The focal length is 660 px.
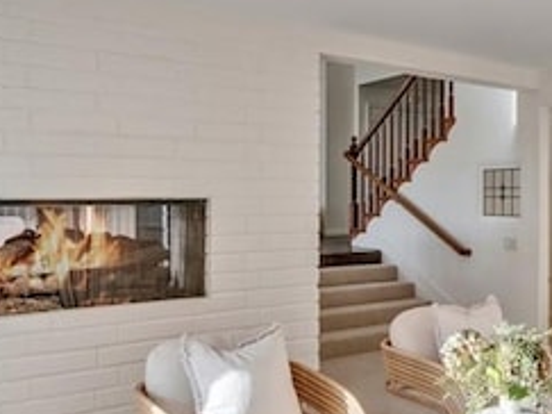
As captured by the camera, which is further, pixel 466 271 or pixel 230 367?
pixel 466 271

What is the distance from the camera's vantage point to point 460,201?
6814 millimetres

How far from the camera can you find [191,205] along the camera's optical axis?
4217mm

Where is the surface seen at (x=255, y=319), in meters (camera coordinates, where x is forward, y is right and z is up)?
(4.32, -0.09, -0.70)

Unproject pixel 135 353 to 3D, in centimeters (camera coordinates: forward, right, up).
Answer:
(399, -74, -81)

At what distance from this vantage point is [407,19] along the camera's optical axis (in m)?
4.04

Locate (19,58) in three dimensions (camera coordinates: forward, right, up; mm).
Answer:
(3695, -1241, 755)

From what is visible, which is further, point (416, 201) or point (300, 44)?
point (416, 201)

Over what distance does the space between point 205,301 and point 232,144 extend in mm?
963

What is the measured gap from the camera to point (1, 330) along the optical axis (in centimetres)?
369

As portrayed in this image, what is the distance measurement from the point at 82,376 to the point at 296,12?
92.8 inches

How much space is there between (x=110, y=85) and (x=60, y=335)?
1.35m

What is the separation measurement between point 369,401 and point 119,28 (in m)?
2.76

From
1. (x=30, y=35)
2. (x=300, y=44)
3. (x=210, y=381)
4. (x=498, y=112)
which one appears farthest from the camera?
(x=498, y=112)

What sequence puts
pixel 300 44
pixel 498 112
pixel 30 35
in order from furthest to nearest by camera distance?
pixel 498 112 → pixel 300 44 → pixel 30 35

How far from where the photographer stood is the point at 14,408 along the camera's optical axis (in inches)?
146

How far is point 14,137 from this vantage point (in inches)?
145

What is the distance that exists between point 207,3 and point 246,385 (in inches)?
92.2

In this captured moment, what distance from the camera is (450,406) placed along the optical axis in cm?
284

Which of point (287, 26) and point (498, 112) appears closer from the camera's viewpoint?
point (287, 26)

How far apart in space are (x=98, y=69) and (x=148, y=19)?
1.35ft

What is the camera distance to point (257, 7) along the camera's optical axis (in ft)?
13.2

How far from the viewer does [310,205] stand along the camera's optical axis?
447 centimetres
